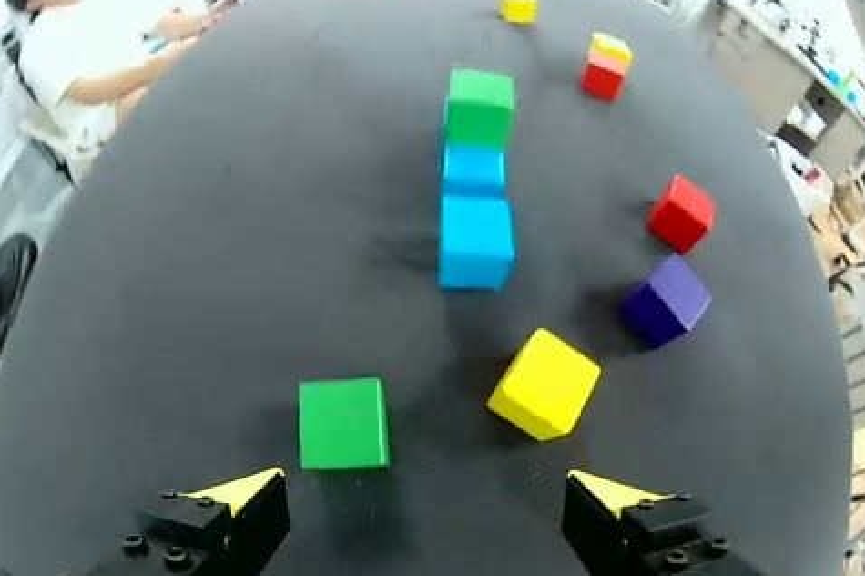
Were the photo printed and hung upside down on a wall, which of the purple cube seen at (x=667, y=305) or the red cube seen at (x=683, y=214) would be seen nearer the ceiling? -> The purple cube.
To drag a cursor across this photo from the green cube seen at (x=343, y=411) to the red cube seen at (x=683, y=214), which way would you move the mouse, right or left? -> Right.
Suppose this picture is shown in an ordinary, unmirrored preview. Does the green cube seen at (x=343, y=411) appear on the left or right side of the red cube seen at (x=683, y=214)? -> Left.
